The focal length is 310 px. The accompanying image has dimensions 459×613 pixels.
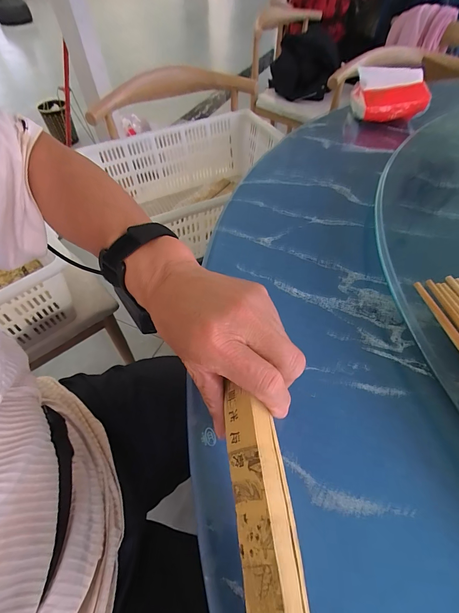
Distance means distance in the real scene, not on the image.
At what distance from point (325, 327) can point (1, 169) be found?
33.9cm

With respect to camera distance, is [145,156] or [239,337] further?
[145,156]

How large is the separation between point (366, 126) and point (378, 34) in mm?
1877

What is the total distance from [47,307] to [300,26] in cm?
184.9

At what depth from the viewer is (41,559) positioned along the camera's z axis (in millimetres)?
247

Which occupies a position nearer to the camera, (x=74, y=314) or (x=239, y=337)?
(x=239, y=337)

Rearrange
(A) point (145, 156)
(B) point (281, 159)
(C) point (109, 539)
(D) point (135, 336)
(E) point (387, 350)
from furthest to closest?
(D) point (135, 336) > (A) point (145, 156) > (B) point (281, 159) > (C) point (109, 539) > (E) point (387, 350)

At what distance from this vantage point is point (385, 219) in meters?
0.38

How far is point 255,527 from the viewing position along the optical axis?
0.18 m

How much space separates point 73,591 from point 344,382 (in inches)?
12.25

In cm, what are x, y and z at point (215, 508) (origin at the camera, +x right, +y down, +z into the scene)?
(-1.0, 14.4, 22.2)

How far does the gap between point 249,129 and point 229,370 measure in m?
0.92

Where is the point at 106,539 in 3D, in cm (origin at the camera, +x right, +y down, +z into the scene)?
(-13.4, 25.4, 33.8)

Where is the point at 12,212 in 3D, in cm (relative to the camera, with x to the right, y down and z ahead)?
(-21.8, -9.4, 31.2)

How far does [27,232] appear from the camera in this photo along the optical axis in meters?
0.33

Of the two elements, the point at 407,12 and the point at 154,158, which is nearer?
the point at 154,158

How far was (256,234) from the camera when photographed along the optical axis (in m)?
0.40

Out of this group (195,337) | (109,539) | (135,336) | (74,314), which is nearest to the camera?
(195,337)

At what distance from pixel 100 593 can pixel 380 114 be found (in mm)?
784

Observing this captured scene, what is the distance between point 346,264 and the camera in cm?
36.2

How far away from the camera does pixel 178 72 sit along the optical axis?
2.913 feet

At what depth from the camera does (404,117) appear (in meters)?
0.55

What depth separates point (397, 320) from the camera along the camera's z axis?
0.31m
